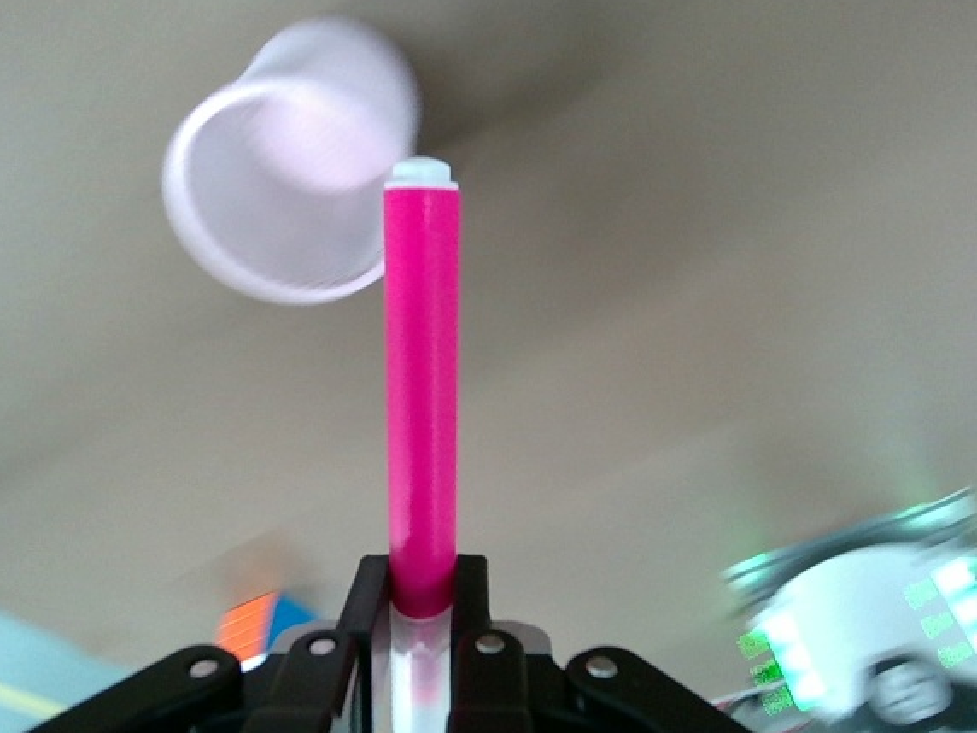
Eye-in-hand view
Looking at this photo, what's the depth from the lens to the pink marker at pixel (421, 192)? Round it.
12 cm
